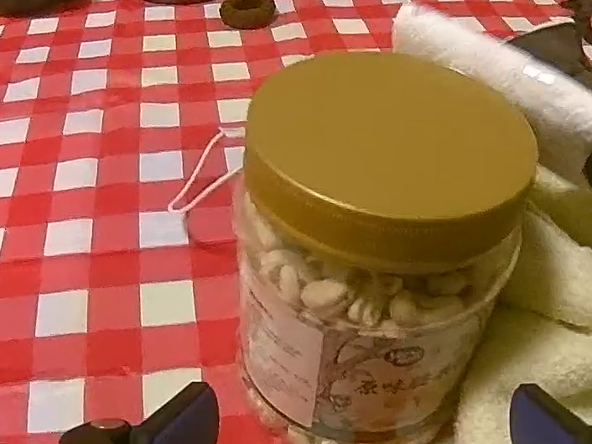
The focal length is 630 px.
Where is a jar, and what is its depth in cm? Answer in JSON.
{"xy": [389, 174], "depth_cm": 17.1}
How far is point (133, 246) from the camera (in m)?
0.316
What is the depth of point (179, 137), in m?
0.384
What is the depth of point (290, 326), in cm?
19.4
